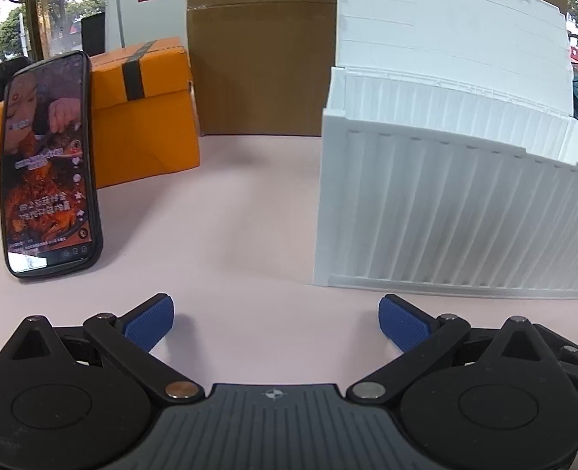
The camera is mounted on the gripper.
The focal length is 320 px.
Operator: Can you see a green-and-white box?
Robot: no
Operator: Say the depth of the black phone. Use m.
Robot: 0.171 m
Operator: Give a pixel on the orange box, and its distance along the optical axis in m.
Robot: (137, 114), 0.223 m
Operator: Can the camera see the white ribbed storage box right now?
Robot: yes
